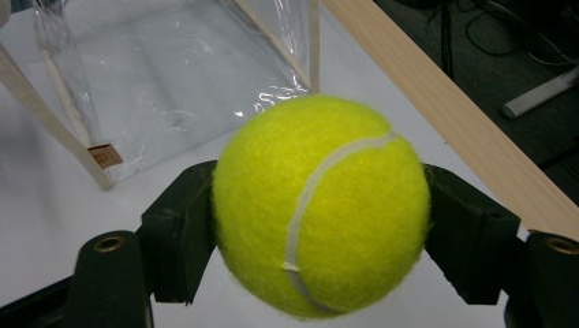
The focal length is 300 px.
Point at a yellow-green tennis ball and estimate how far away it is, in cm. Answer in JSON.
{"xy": [322, 196], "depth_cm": 6.9}
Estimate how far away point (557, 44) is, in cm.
139.6
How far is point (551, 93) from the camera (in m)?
1.221
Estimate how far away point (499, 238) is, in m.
0.068
